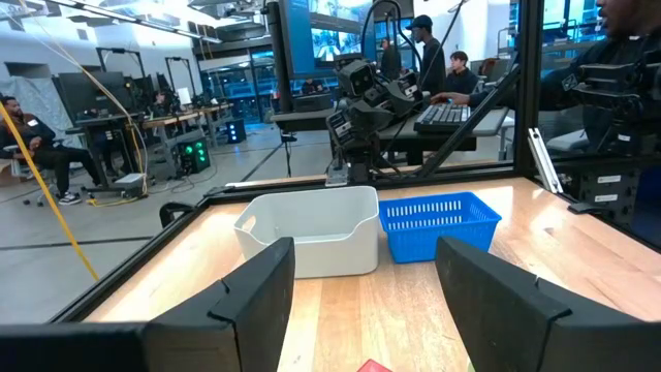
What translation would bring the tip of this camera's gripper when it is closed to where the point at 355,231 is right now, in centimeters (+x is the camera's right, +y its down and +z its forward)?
(1.8, 3.3, 30.2)

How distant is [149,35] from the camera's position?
4778mm

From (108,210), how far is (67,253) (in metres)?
1.054

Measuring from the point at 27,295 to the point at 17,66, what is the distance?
328.9 cm

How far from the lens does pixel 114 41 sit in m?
4.521

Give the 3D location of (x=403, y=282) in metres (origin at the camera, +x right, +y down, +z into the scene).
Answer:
(0.087, 0.116, 0.415)

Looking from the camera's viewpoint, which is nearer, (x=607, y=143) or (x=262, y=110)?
(x=607, y=143)

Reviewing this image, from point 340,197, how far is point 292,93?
78.9 cm

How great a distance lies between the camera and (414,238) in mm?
436

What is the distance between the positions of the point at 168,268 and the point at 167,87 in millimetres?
4828

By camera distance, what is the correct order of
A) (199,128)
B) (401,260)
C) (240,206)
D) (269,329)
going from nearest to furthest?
(269,329) < (401,260) < (240,206) < (199,128)

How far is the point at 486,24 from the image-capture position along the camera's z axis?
401.4cm

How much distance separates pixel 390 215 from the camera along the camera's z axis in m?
0.538

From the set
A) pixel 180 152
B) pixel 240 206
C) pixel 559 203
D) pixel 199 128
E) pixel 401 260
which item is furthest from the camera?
pixel 199 128

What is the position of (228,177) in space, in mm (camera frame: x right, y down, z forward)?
(-1346, -157, 4307)

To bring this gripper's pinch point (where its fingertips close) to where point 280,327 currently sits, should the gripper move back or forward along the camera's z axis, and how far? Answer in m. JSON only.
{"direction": "back", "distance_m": 0.023}

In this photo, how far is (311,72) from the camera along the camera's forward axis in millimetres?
1168

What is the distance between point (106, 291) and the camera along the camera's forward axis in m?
0.458

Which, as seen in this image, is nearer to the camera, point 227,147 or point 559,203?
point 559,203

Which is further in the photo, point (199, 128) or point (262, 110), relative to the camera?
point (262, 110)

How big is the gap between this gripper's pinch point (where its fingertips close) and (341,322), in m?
0.278

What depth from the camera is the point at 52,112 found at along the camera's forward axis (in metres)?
4.095

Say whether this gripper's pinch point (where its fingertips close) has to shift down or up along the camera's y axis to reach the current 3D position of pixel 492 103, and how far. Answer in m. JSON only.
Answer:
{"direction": "up", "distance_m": 0.198}

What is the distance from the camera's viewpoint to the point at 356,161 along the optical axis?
0.770 m

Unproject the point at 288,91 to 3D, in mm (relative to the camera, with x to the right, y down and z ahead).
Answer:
(-160, -352, 1204)

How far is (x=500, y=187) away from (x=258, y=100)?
5135mm

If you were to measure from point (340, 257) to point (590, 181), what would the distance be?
0.632 meters
